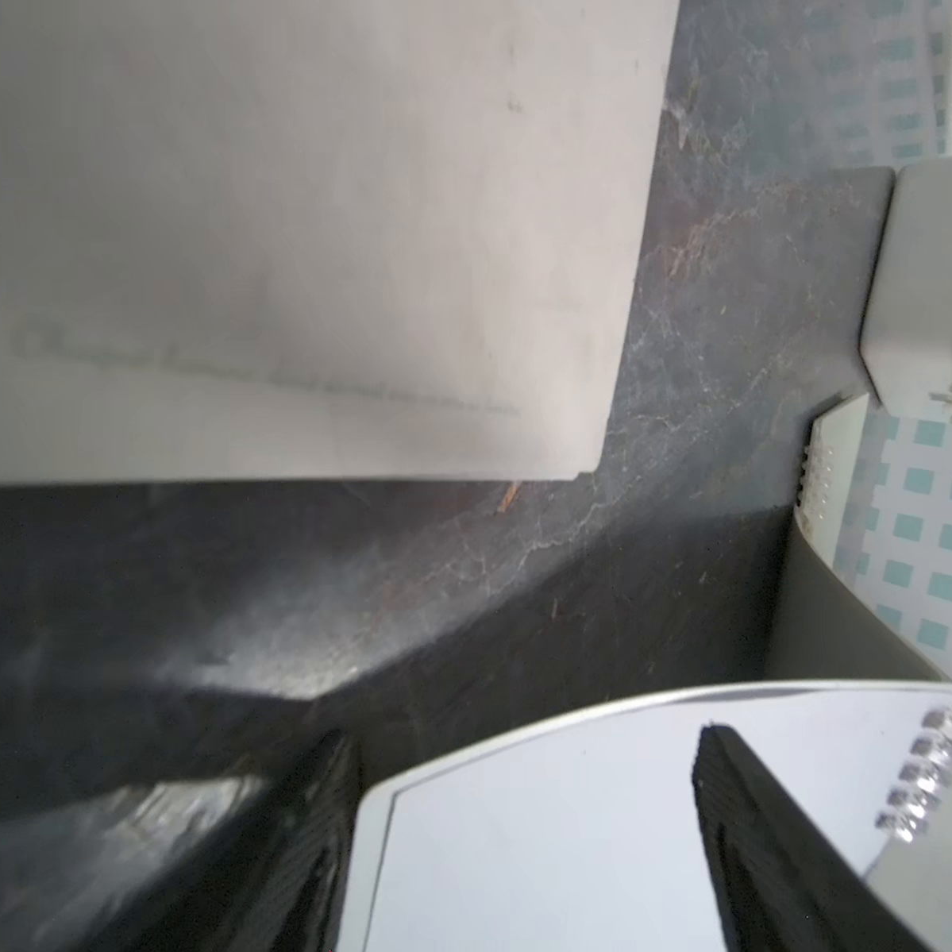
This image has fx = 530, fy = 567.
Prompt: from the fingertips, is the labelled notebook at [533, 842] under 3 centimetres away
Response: No.

